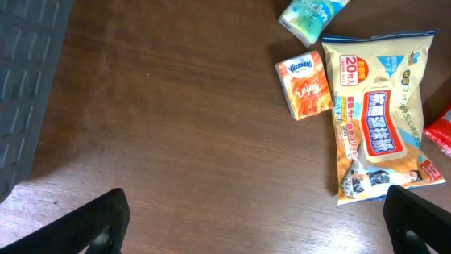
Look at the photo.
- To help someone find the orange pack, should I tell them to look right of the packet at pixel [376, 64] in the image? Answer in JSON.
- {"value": "no"}
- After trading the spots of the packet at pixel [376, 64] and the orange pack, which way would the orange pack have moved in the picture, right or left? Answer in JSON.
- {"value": "right"}
